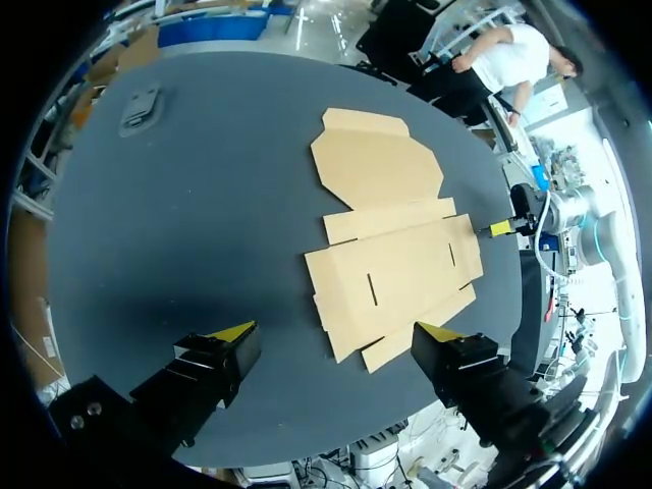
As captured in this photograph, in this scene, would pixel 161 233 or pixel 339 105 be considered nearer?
pixel 161 233

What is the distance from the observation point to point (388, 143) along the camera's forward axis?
0.34 metres

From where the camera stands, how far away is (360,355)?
26.1 centimetres

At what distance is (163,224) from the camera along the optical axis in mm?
186

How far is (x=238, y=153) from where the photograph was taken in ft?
0.77

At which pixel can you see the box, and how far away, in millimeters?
[391,238], 307 millimeters

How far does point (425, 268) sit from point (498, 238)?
1.168 feet

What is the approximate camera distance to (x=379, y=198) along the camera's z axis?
30.9cm

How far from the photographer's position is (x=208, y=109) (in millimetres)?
219

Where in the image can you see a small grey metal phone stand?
(141,107)

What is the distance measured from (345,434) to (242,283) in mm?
263

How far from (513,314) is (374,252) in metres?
0.60

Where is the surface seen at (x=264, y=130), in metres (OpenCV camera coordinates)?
(-0.098, -0.167, 0.251)

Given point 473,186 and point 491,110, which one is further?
point 491,110

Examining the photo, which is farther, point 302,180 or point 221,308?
point 302,180

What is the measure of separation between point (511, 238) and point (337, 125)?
649 millimetres

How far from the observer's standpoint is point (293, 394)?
21.8 centimetres

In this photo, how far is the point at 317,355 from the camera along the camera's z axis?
0.24 m

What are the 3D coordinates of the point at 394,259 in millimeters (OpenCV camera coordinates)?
(86, 11, 304)
